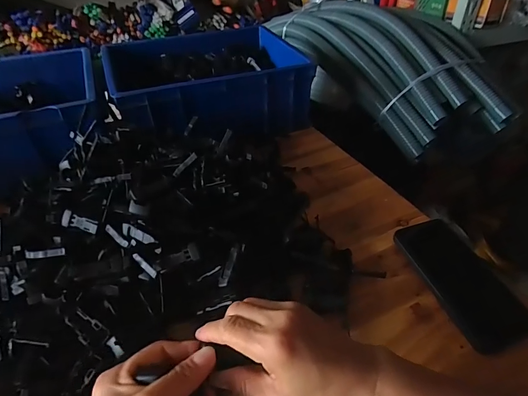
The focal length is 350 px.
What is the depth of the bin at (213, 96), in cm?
68.2
